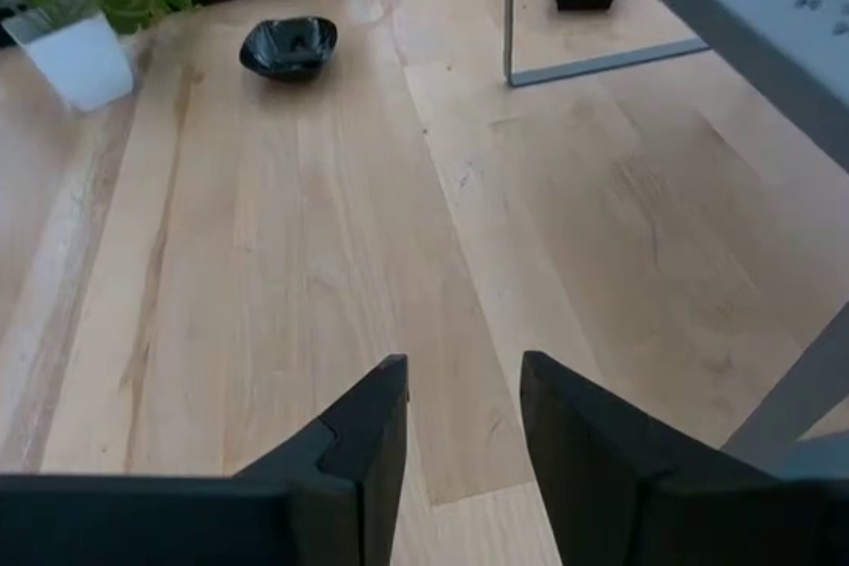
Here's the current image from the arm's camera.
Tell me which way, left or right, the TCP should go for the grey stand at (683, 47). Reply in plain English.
Right for the grey stand at (683, 47).

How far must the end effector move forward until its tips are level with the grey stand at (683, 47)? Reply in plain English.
347 millimetres along the approach axis.

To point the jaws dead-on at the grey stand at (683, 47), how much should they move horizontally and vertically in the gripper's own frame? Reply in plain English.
Move 206 millimetres right and 93 millimetres up.

